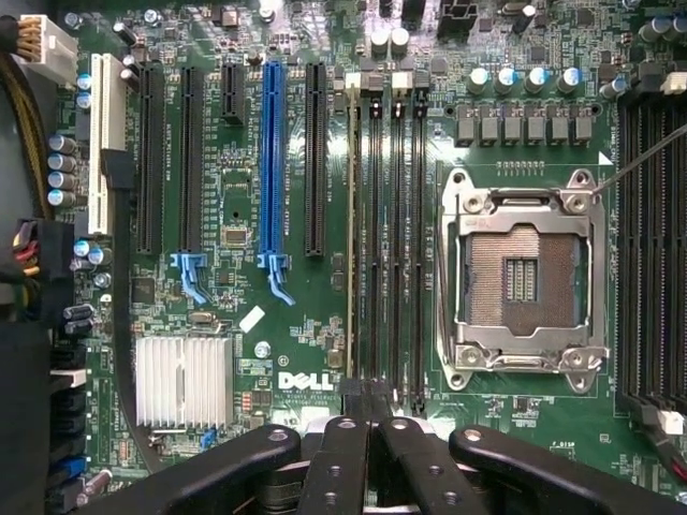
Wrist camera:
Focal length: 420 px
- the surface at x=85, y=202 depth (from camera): 21.3 centimeters
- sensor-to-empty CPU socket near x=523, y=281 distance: 19.5 centimeters
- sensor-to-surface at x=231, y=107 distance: 20.1 centimeters
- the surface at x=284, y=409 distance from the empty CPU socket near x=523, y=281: 12.8 centimeters
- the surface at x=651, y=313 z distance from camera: 18.7 centimeters
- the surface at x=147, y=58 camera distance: 21.1 centimeters
